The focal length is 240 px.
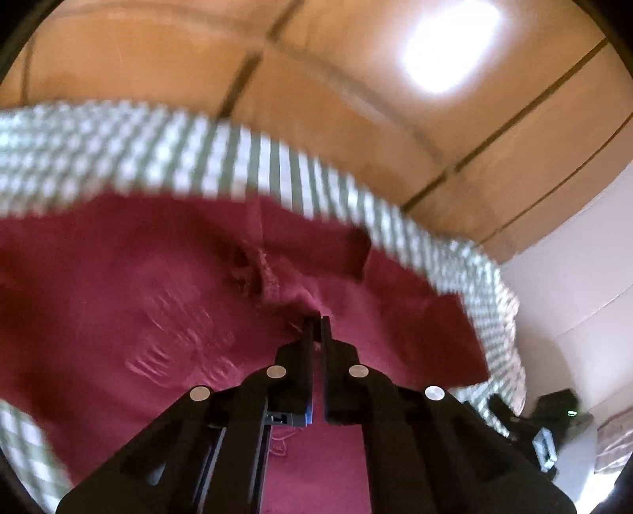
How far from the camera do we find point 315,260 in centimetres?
23.3

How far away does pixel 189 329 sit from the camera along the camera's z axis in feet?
0.451

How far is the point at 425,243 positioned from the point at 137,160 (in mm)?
452

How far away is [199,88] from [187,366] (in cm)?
32.4

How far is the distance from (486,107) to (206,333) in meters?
0.515

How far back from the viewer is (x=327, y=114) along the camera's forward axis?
1.015 feet

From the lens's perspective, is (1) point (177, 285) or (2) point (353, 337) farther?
(2) point (353, 337)

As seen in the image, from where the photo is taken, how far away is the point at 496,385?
16.17 inches

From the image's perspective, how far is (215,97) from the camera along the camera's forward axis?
0.832 feet

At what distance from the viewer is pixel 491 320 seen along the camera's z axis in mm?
545

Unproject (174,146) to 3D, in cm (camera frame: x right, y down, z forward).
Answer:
(-14.9, -12.3, 20.2)

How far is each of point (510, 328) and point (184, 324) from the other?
0.981 metres

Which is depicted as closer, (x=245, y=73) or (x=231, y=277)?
(x=231, y=277)

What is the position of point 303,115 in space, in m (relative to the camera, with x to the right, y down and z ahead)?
(-0.019, -0.214, 0.308)

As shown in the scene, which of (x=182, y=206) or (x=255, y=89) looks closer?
(x=182, y=206)

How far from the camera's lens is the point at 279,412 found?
6.5 centimetres

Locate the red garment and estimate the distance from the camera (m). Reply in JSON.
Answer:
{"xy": [166, 285], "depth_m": 0.139}

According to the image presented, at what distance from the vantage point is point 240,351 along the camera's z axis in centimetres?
14.7
